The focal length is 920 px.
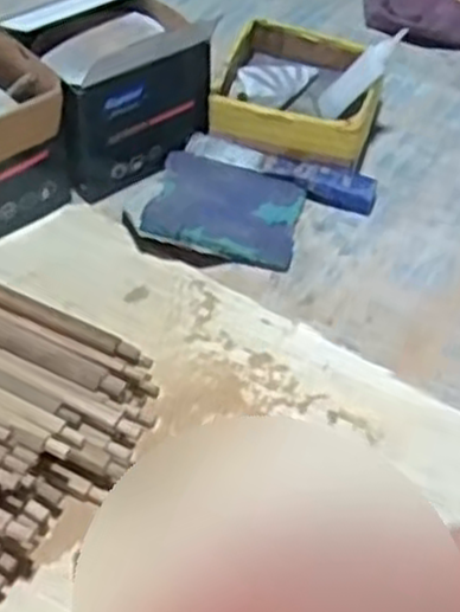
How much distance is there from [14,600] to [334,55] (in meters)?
0.55

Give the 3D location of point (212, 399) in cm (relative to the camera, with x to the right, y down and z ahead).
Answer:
(-1.1, 6.3, 63.5)

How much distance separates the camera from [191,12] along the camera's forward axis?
38.56 inches

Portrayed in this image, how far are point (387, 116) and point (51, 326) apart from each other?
1.306ft

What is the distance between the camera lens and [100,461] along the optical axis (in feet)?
1.88

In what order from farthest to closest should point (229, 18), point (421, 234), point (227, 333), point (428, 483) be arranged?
point (229, 18) → point (421, 234) → point (227, 333) → point (428, 483)

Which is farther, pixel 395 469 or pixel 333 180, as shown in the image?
pixel 333 180

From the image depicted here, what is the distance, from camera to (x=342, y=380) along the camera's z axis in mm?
645

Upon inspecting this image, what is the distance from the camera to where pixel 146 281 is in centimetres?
70.7

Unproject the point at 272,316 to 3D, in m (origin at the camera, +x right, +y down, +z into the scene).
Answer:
(0.032, 0.008, 0.689)

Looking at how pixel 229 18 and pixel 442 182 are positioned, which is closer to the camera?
pixel 442 182

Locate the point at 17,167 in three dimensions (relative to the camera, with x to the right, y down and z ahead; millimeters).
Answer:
(-160, -104, 690)

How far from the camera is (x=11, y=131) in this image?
0.67m

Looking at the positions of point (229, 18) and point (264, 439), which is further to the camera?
point (229, 18)

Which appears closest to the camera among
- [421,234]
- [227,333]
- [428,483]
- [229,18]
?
[428,483]

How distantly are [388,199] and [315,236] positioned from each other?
0.08m

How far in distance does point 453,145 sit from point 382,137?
0.07m

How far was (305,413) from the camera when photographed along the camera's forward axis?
628 mm

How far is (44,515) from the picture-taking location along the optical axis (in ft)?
1.86

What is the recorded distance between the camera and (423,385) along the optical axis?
2.111 feet

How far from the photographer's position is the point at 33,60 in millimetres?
719

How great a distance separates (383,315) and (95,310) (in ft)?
0.70

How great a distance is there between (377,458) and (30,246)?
12.12 inches
